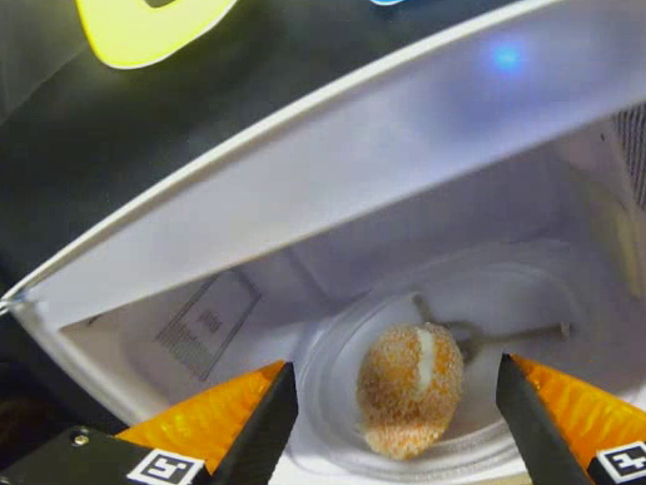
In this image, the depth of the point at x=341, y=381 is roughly 11.5 inches.
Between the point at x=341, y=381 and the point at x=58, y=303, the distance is 8.4 inches.
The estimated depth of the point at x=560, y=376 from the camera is 4.5 inches.
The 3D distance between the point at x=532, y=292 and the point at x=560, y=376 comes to 6.7 inches.
